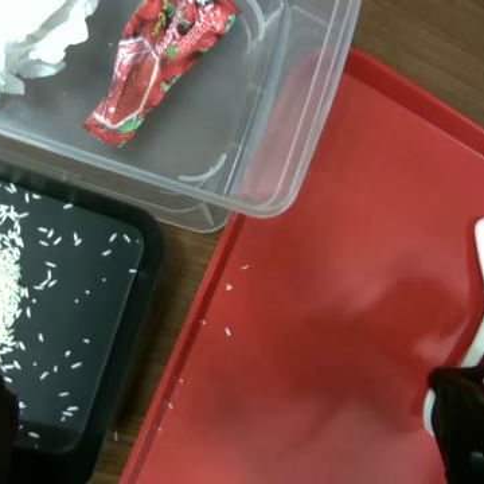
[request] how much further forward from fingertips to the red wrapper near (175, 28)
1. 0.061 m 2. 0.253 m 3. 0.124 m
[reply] 2. 0.253 m
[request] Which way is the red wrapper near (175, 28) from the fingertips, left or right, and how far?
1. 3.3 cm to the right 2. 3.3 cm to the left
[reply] 2. 3.3 cm to the left
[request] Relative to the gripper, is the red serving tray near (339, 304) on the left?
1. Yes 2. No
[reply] 2. No
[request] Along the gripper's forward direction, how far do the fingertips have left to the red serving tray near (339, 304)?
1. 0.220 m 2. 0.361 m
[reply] 1. 0.220 m
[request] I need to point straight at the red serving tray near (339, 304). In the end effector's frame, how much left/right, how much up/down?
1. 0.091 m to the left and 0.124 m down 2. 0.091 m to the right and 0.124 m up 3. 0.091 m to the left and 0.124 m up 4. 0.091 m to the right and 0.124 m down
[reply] 4. 0.091 m to the right and 0.124 m down
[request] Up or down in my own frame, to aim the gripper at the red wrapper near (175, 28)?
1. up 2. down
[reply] 1. up
